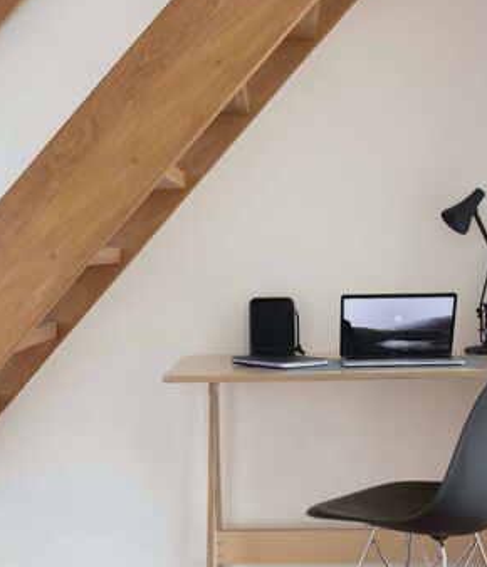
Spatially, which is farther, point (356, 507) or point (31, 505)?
point (31, 505)

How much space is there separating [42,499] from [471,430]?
1628 millimetres

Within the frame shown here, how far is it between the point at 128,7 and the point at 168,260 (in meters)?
0.81

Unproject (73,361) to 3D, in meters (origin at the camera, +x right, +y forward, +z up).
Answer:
(-0.55, 3.95, -0.25)

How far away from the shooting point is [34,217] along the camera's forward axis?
9.14 feet

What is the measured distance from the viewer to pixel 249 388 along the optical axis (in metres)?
3.95

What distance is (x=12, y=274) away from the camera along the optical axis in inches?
110

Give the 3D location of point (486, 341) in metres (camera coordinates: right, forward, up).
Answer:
(0.73, 3.76, -0.17)

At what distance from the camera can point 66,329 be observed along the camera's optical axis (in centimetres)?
387

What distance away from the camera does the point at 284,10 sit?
2.82 meters

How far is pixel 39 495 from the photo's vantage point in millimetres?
3969

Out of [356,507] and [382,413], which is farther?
[382,413]

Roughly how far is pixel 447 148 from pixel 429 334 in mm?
657

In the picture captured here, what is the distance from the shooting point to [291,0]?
9.24 feet

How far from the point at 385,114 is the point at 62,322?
1206mm

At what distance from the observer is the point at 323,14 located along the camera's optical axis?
384 cm

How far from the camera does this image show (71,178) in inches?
110

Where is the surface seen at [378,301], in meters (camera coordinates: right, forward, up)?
(0.39, 3.62, -0.05)

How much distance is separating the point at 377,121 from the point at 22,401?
1.44 m

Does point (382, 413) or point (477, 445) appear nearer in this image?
point (477, 445)

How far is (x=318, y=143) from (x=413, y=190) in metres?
0.33
